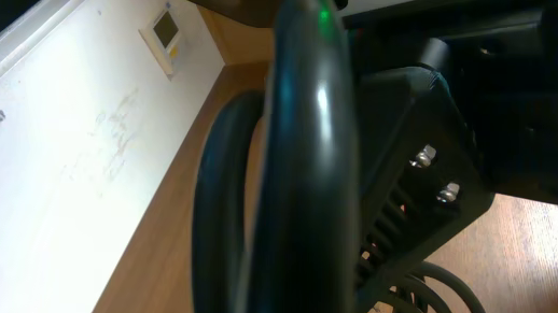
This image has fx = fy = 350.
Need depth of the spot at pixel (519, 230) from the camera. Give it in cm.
49.0cm.
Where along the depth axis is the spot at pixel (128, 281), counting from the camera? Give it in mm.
629mm.
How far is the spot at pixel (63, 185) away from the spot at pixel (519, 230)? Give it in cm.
70.4cm.
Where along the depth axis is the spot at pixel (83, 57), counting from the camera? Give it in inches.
24.3in.
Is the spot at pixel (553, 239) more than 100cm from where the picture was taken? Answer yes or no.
No.
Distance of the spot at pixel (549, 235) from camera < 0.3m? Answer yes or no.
No.
